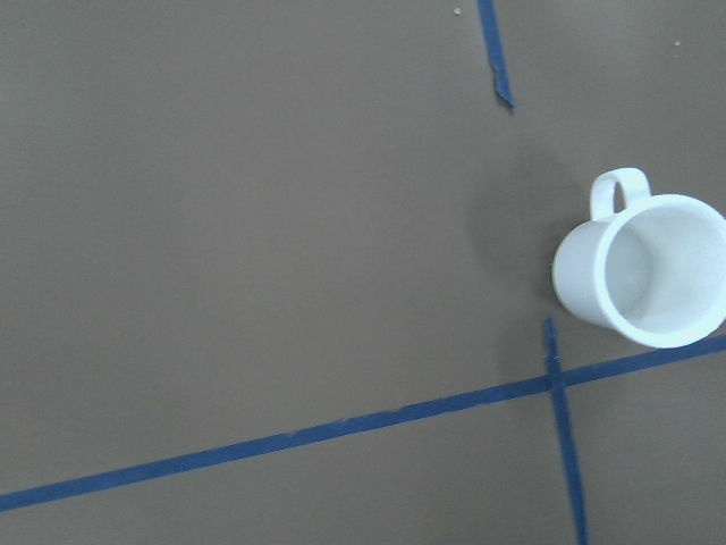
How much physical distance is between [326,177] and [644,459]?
270mm

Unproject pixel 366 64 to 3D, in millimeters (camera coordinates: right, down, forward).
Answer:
(2, -134, 335)

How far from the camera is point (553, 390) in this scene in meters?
0.334

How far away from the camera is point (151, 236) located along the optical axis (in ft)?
1.075

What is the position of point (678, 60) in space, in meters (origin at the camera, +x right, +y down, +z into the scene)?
(0.206, -0.140, 0.343)

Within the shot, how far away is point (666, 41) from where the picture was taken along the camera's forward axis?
343mm

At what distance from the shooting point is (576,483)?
1.092 feet

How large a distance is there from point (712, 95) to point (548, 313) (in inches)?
7.10

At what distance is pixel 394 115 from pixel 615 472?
26.6 centimetres

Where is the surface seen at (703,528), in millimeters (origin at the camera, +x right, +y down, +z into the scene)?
(218, 162, 335)

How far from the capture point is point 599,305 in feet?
0.925

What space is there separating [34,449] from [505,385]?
294mm

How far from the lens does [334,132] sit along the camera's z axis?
0.333 meters

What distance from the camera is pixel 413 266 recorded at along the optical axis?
13.09 inches

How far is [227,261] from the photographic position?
1.079 feet

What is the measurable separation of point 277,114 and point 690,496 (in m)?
0.358

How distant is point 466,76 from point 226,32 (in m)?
0.155

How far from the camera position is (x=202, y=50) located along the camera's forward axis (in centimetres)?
33.2
